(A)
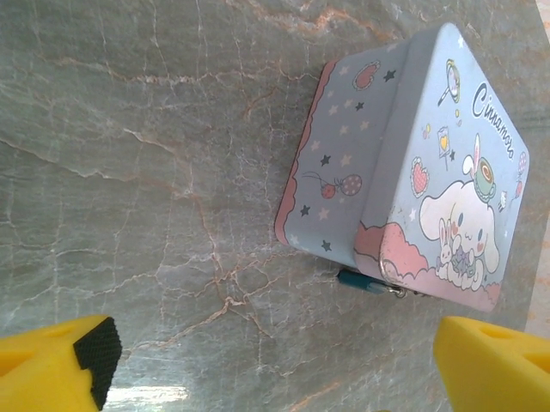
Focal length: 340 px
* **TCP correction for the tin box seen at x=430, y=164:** right 74 mm, then up 20 mm
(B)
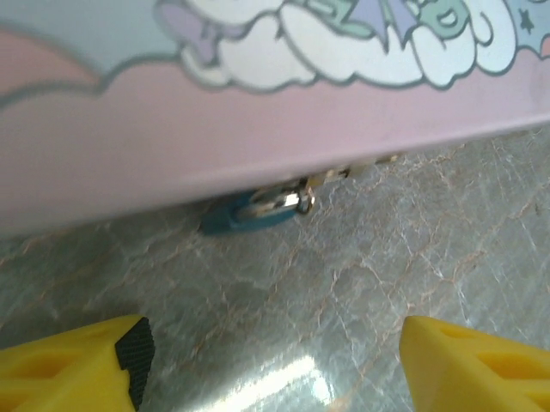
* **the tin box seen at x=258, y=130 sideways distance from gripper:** left 2 mm
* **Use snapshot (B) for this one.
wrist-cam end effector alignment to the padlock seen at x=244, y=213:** left 8 mm, then up 34 mm
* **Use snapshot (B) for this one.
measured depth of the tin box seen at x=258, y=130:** 40 mm
